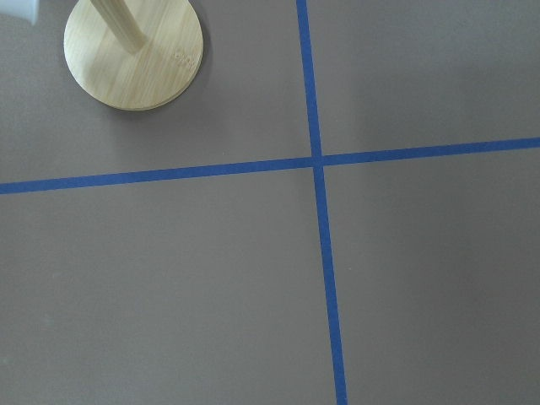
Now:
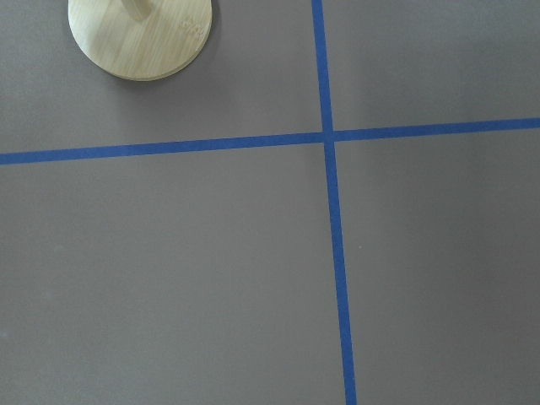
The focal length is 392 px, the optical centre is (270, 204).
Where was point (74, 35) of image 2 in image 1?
[70, 67]
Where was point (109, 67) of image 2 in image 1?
[104, 98]
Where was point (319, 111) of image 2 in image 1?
[308, 137]
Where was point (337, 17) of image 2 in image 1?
[323, 45]
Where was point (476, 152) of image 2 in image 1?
[461, 173]
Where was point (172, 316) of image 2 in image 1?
[168, 339]
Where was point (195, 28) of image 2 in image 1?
[186, 59]
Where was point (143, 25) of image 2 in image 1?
[136, 57]
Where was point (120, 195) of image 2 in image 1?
[116, 221]
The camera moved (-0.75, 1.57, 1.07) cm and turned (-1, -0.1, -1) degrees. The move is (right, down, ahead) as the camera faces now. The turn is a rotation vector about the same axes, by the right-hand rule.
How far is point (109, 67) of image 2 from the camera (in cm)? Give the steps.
Same point in image 1: (104, 98)
Lens distortion: small
Without the rotation = (104, 98) rotated by (1, 0.1, 1) degrees = (106, 88)
Disparity in y = 88 - 67 = 21 px
Pixels from centre = 88 - 204 = -116 px
Depth = (focal length * move down - pixels from centre * move ahead) / disparity = (392 * 1.57 - (-116) * 1.07) / 21 = (615.44 - (-124.12)) / 21 = 739.56 / 21 = 35.2 cm
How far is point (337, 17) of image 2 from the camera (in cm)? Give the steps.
Same point in image 1: (323, 45)
Lens distortion: small
Without the rotation = (323, 45) rotated by (1, 0.1, 1) degrees = (327, 38)
Disparity in y = 38 - 17 = 21 px
Pixels from centre = 38 - 204 = -166 px
Depth = (focal length * move down - pixels from centre * move ahead) / disparity = (392 * 1.57 - (-166) * 1.07) / 21 = (615.44 - (-177.62)) / 21 = 793.06 / 21 = 37.8 cm
